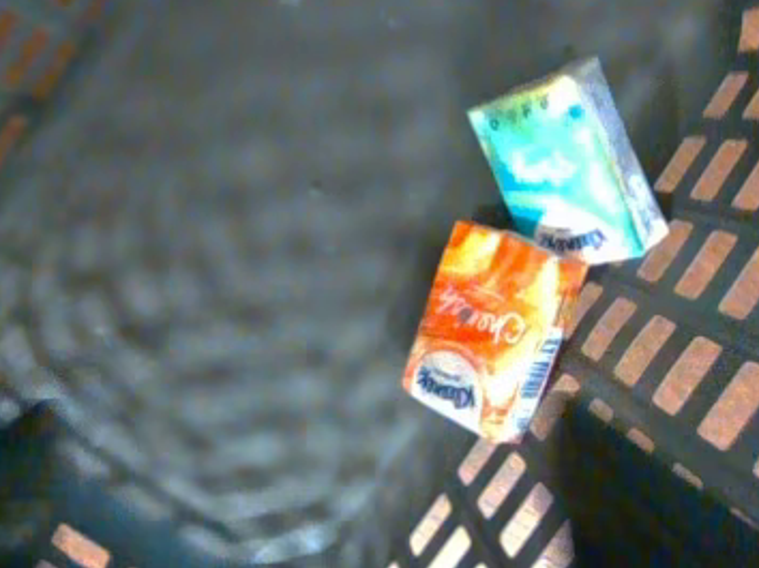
Q1. open gripper how much for the teal packet? I need it in mm. Tell me briefly.
A1. That'd be about 51 millimetres.

Q2. Sanity check: how long is the teal packet really? I need it in mm. Tell me briefly.
A2. Estimated 74 millimetres.

Q3. Find the distance between the teal packet and the camera. I need it in mm. Tell me briefly.
A3. That's 267 millimetres.

